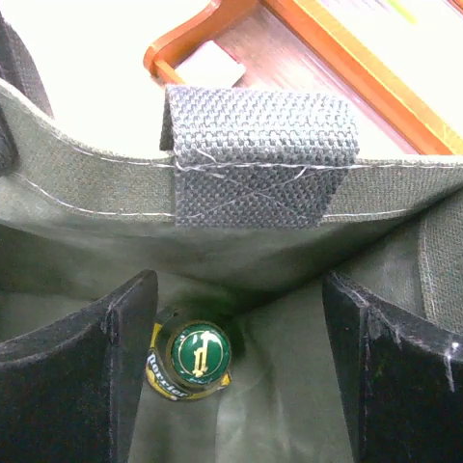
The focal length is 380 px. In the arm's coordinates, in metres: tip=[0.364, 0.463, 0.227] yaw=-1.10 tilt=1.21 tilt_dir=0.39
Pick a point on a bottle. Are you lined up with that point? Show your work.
Bottle: pixel (193, 357)
Spot straight below the gripper: (239, 276)
Offset right in the image ≈ -0.015 m
Offset up in the image ≈ -0.030 m
Image right, in the arm's axes = (cos(yaw), sin(yaw)) = (cos(-1.10), sin(-1.10)) = (0.454, -0.891)
Image up, in the arm's axes = (-sin(yaw), cos(yaw)) = (0.891, 0.454)
Move = offset right · image right + offset up · image up = -0.015 · (0.454, -0.891) + (-0.030) · (0.891, 0.454) = (-0.034, 0.000) m
New position = tip + move = (0.364, 0.463) + (-0.034, 0.000) = (0.330, 0.463) m
Distance to move = √((-0.034)² + 0.000²) = 0.034 m
Lined up (within 0.02 m)? 0.034 ≥ 0.02, so no
